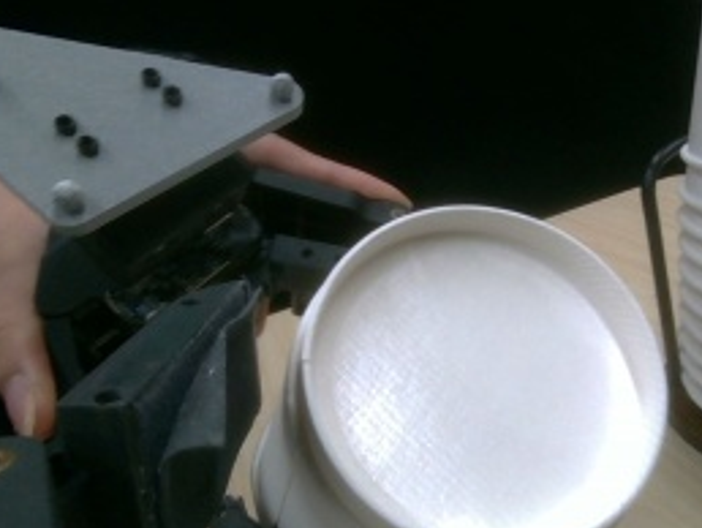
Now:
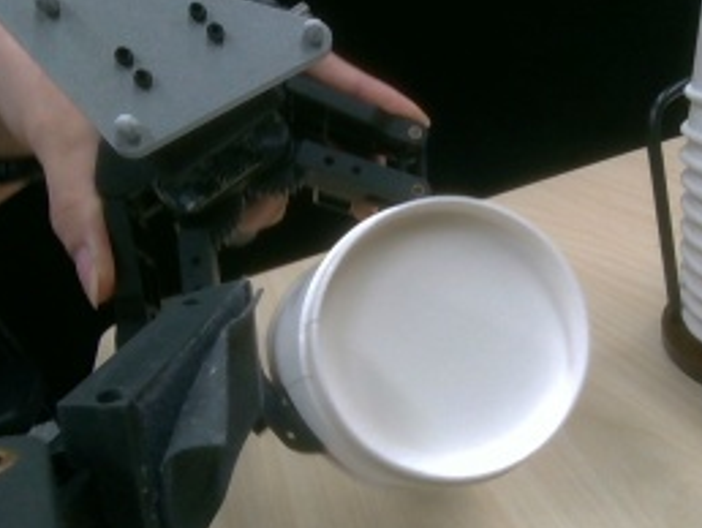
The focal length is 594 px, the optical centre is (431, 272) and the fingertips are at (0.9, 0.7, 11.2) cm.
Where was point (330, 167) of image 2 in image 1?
[309, 259]
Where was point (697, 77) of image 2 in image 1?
[695, 140]
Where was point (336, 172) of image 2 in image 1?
[316, 264]
